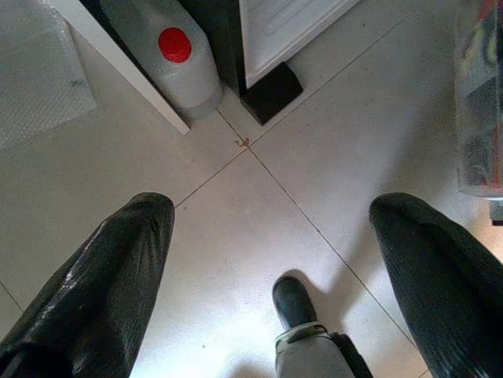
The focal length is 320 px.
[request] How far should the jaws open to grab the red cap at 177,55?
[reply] ~0.043 m
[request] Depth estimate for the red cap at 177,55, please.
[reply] ~0.449 m
